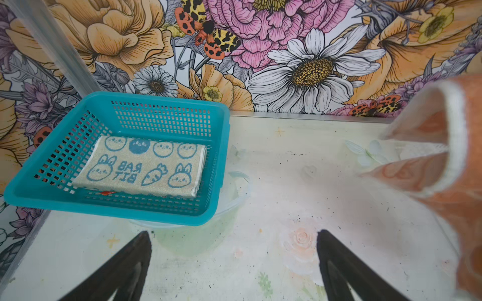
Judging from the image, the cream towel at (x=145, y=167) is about 25.9 centimetres long.
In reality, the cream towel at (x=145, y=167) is 12.8 centimetres wide.
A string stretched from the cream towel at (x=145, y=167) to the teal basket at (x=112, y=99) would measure 18.5 centimetres.
